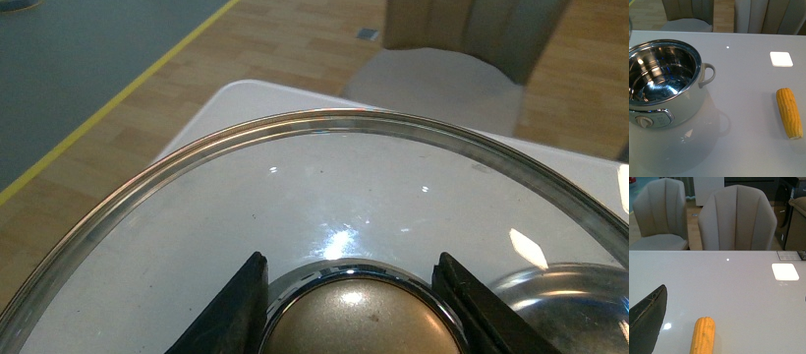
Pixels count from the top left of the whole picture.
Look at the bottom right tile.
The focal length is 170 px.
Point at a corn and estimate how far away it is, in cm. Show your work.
Position in the image: (703, 336)
Opposite edges: (693, 334), (714, 337)
Span in pixels = √((714 − 693)² + (337 − 334)²) = 21 px
Physical span ≈ 4.9 cm
Distance = focal length × physical span ÷ span in pixels = 170 × 4.9 ÷ 21 = 39.7 cm
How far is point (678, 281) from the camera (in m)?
0.619
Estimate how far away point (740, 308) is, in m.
0.510
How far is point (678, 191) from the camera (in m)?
1.197
